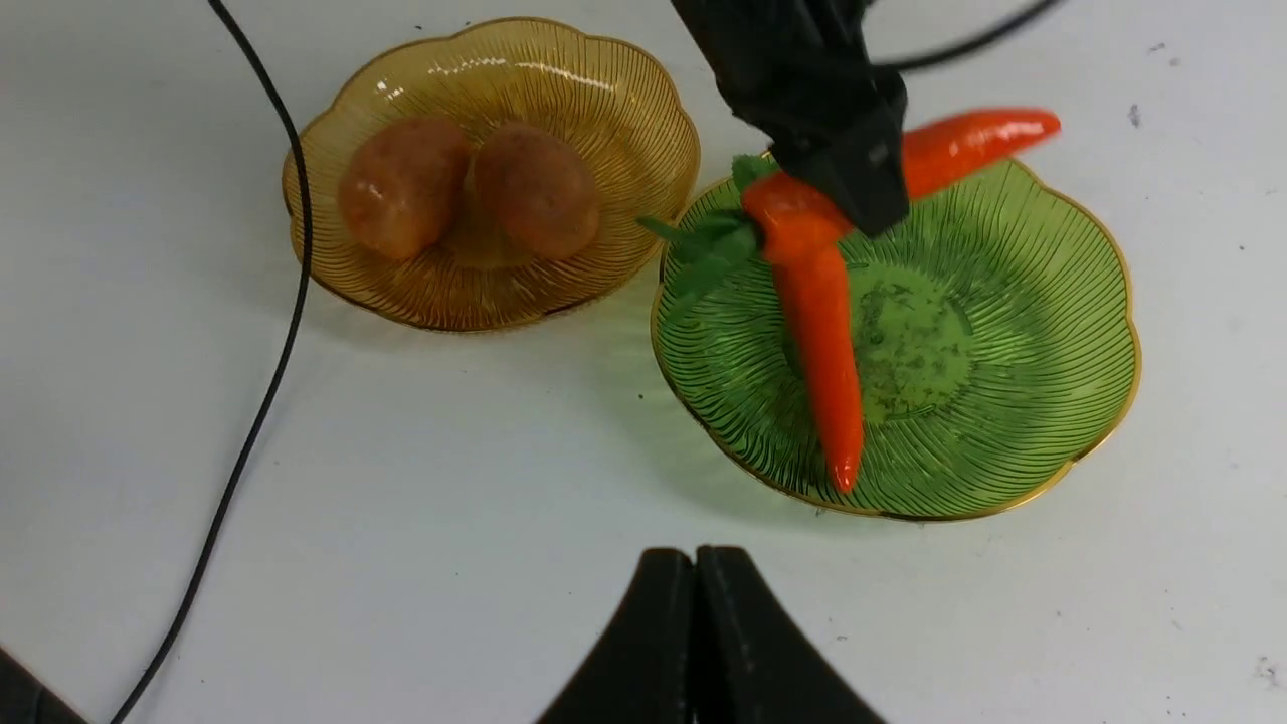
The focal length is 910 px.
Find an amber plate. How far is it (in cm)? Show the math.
Position in the image: (520, 68)
Edges: (310, 190), (700, 156)
Span in pixels = √((700 − 310)² + (190 − 156)²) = 391 px
Actual span ≈ 23.9 cm
Distance from the camera = focal length × actual span / span in pixels = 910 × 23.9 / 391 = 55.6 cm
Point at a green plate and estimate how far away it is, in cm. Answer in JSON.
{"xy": [989, 288], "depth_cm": 52.5}
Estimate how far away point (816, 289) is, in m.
0.49
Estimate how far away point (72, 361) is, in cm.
54.7
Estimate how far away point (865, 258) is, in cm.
54.5
